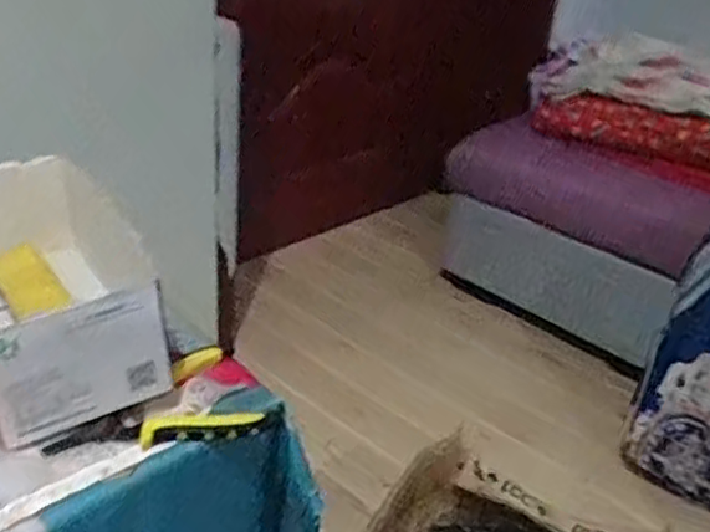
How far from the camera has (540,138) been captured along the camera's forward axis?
1588 millimetres

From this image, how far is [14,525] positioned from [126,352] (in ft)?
0.42

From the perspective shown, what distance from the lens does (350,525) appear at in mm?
1229

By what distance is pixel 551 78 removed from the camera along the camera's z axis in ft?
5.11

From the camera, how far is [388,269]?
1898 millimetres

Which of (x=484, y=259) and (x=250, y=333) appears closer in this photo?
(x=250, y=333)

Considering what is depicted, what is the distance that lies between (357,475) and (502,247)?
0.59m

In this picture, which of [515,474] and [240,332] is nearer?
[515,474]

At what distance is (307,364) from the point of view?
1.46m

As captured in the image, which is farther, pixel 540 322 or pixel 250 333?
pixel 540 322

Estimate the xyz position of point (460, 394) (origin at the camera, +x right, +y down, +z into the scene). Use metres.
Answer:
(0.193, 0.235, 1.462)

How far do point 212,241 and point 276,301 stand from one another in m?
0.21

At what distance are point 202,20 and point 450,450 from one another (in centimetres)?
72.3

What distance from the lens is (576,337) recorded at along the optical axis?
162.3 cm

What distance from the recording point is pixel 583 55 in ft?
5.67

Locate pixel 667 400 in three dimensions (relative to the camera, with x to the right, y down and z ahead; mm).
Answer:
(487, 211, 1254)

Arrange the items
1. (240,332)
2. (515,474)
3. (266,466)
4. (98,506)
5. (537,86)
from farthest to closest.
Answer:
(537,86)
(240,332)
(515,474)
(266,466)
(98,506)

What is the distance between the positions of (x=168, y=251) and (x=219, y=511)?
877mm

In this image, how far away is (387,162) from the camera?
1.76 metres

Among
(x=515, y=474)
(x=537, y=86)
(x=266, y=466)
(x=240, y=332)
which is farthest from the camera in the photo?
(x=537, y=86)

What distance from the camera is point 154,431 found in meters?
0.56

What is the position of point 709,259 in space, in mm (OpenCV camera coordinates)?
(514, -10, 1168)

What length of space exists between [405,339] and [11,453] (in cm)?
113.6
